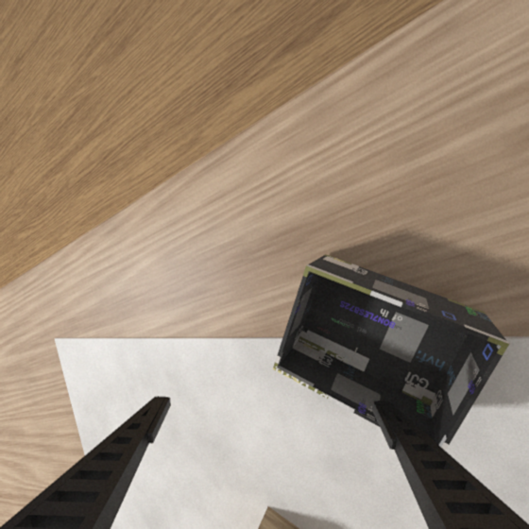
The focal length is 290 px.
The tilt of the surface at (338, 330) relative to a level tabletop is 0°.
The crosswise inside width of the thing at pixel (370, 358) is 2 inches.
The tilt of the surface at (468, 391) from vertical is 1°.
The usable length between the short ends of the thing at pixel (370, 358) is 3 inches.
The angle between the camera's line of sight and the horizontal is 63°.
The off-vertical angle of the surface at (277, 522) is 0°.
